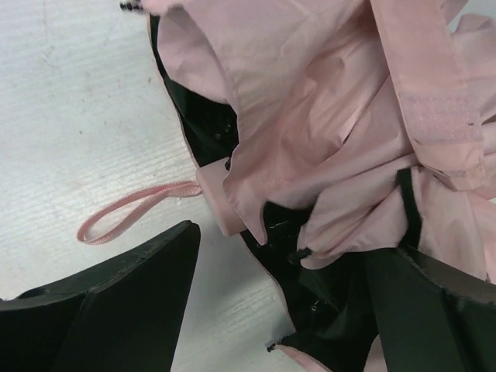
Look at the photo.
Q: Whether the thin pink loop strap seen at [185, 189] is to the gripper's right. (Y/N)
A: N.
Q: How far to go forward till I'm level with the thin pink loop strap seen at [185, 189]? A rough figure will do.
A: 0.05 meters.
